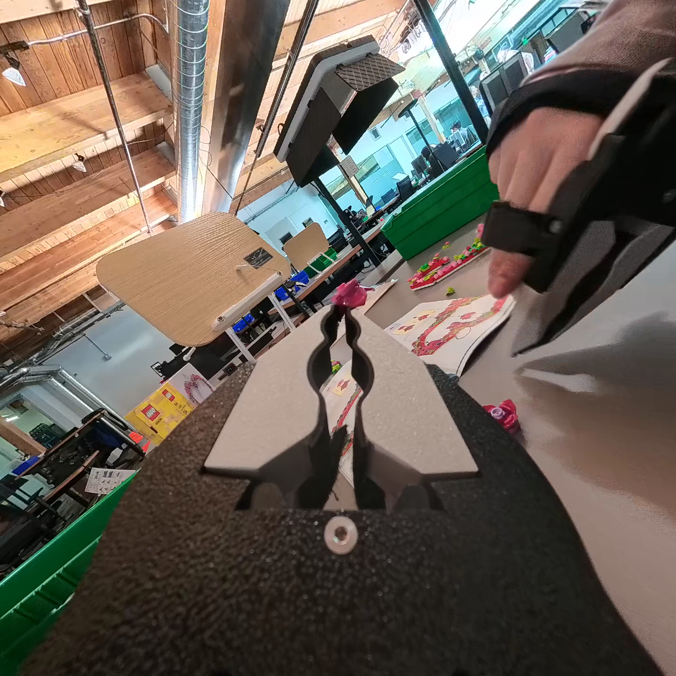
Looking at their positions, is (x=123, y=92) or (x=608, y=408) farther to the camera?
(x=123, y=92)

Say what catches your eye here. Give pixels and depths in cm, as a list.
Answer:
- table [603,457]: 13.6 cm
- open instruction booklet [450,325]: 31.5 cm

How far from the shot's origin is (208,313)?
541 millimetres

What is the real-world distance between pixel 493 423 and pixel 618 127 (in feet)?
0.451

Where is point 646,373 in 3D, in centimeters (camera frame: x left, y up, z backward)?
(-16.7, -1.9, -15.4)

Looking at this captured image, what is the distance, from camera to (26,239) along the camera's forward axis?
3374 mm

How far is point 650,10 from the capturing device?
12.9 cm

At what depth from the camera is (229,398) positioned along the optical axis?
0.082 meters

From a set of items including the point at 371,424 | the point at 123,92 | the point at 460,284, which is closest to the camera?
the point at 371,424

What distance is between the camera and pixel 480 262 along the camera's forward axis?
41.6 centimetres

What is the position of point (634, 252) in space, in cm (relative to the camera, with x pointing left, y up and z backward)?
(-16.2, 4.7, -15.5)

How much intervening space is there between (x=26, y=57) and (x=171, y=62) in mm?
1085

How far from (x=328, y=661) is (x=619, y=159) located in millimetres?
179

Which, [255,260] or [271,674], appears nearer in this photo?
[271,674]

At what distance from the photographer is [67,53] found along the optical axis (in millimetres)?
2382

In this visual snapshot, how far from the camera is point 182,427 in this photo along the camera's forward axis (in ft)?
0.240

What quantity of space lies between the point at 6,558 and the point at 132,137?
4752 mm

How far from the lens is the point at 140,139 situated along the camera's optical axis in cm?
372.4
